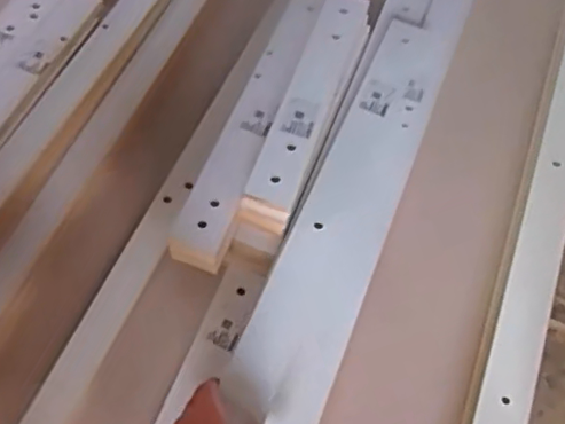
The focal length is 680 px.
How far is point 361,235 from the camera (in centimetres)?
84.0

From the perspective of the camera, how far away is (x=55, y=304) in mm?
830

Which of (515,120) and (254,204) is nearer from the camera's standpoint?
(254,204)

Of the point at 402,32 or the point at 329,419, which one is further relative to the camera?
the point at 402,32

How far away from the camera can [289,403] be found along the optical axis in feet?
2.46

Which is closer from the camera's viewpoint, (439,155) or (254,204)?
(254,204)

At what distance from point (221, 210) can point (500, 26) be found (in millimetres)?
566

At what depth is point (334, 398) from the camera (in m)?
0.82

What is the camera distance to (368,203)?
86.4cm

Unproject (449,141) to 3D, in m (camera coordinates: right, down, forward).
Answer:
(0.233, -0.098, 0.964)

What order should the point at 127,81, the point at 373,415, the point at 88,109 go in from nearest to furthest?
the point at 373,415 < the point at 88,109 < the point at 127,81

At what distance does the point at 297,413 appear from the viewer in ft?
2.45

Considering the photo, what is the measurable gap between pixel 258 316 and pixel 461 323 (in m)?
0.25

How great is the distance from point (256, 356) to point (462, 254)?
0.30 m

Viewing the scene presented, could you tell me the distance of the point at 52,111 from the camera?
842 millimetres

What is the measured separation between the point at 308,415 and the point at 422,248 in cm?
26.5

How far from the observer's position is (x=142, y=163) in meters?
0.90

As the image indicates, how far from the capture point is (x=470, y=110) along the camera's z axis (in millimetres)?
995

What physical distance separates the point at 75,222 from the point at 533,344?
0.59 meters

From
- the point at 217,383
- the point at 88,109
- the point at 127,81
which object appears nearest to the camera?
the point at 217,383

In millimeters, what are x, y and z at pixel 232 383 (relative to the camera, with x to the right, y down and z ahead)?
(-54, 183, 719)

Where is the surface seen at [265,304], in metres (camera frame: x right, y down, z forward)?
(-0.020, 0.107, 0.785)

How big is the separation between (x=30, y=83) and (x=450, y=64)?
0.60 m
